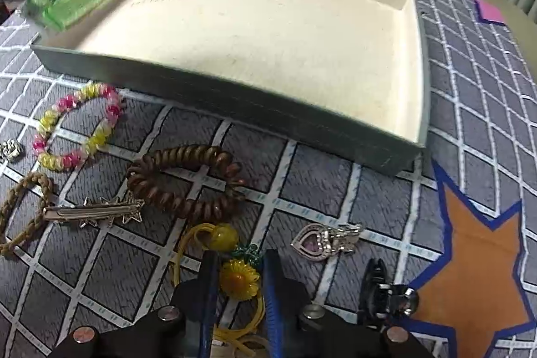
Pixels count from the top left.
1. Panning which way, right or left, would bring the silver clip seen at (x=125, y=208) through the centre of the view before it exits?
Left.
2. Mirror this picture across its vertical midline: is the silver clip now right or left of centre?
Right.
